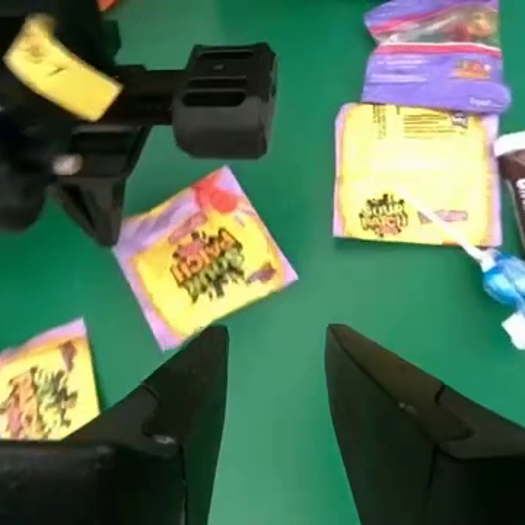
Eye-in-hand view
Moving sideways, through which edge could the purple packet at column 436, row 59 leave the frame only after the longer trip: left or right?
(A) left
(B) right
A
After a quarter turn to the right, which edge would the yellow candy packet at column 410, row 150 be closer to, the top or bottom?
(A) top
(B) bottom
B
Compared with panning left, does panning the camera right carry less or more chance of the yellow candy packet at column 410, row 150 blocking the middle of the view?
(A) less
(B) more
B
If this picture were rotated 90 degrees clockwise, which of the purple packet at column 436, row 59 or the yellow candy packet at column 410, row 150 would be further left?
(A) the purple packet
(B) the yellow candy packet
B
